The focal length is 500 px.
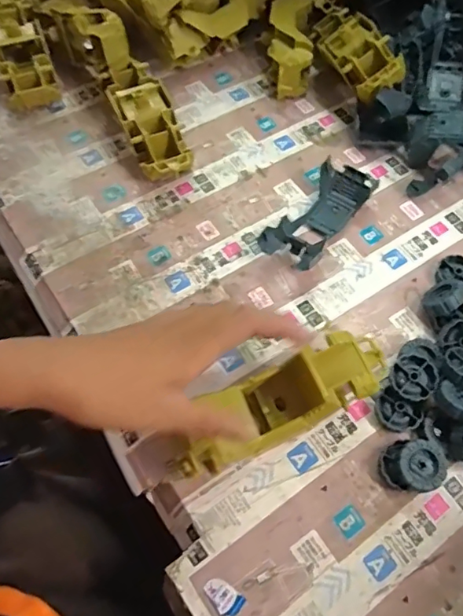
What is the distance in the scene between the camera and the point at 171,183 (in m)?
0.54

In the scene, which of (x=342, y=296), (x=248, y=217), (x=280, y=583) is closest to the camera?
(x=280, y=583)

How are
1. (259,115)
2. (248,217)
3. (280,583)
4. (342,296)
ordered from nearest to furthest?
(280,583) → (342,296) → (248,217) → (259,115)

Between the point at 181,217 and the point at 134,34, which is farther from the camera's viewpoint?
the point at 134,34

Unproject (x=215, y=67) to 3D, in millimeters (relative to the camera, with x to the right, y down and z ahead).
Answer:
(-17, -304, 642)

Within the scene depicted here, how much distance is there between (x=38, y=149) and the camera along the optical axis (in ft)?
1.89

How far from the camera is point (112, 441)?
0.42 meters

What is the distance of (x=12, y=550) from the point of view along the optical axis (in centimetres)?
45.1

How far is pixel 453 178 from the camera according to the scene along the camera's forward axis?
0.53 metres

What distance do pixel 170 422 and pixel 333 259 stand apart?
9.77 inches

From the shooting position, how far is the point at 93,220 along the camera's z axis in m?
0.53

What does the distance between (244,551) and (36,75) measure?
53.3 centimetres

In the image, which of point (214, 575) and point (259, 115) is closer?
point (214, 575)

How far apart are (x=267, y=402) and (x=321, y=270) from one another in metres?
0.15

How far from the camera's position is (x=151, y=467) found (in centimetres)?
41.1

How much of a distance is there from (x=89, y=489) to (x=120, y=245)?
9.24 inches

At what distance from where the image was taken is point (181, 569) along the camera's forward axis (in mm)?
368

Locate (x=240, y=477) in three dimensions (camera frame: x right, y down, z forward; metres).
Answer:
(0.009, 0.134, 0.393)

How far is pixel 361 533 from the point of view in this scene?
1.211 ft

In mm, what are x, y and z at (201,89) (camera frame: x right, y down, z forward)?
(-33, -266, 619)

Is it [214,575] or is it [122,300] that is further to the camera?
[122,300]

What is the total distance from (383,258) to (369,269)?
0.02 m

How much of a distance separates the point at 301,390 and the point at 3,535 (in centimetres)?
29.2
